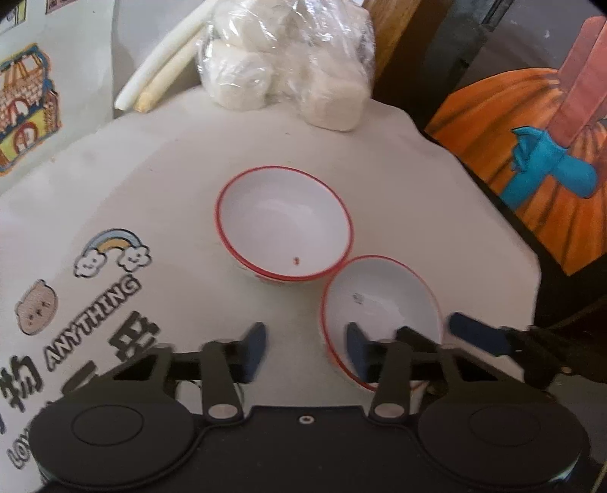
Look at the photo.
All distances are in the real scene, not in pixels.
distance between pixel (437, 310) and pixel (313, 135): 22.0cm.
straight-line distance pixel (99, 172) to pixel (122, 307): 12.6cm.
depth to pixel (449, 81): 47.3cm.
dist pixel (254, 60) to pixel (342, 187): 15.7cm.
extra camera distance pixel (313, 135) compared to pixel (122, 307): 14.0cm.
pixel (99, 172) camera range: 18.5cm.
